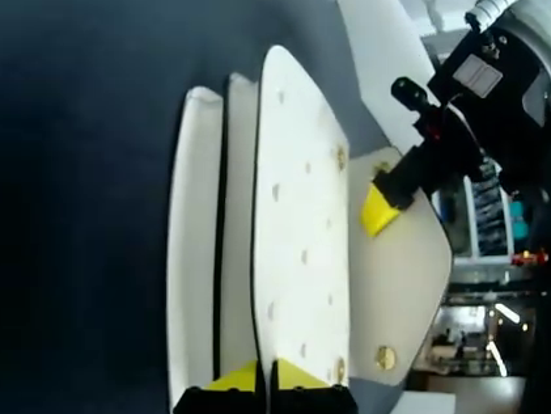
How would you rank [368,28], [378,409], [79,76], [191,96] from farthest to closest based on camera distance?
[368,28] > [378,409] > [191,96] > [79,76]

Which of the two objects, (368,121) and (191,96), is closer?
(191,96)

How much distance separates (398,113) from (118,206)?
50.1 cm

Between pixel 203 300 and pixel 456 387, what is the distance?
13.081 ft

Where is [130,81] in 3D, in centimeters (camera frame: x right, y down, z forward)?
(-7.3, -6.9, 12.0)

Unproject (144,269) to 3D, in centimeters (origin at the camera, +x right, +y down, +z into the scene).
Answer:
(-6.0, 2.7, 11.4)

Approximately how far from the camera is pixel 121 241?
0.107 metres

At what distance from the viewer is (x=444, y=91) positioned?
145 mm

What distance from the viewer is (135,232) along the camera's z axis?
0.114 metres

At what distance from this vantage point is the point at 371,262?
0.672 feet

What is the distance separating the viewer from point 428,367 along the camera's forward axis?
114.01 inches

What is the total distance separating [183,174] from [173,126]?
0.029m

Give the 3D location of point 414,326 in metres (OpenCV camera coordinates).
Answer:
(0.099, 0.080, 0.164)

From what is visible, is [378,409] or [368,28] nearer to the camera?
[378,409]

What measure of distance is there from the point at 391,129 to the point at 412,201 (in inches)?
15.59

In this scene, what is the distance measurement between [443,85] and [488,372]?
3849 millimetres

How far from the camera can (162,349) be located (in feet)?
0.366

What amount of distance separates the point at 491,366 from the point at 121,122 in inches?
158.47

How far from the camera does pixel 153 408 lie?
3.83 inches

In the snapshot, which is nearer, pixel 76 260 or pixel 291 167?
pixel 76 260

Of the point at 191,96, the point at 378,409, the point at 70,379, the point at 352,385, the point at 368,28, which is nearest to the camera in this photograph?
the point at 70,379

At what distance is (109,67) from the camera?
0.362 ft

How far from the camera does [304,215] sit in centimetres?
13.1
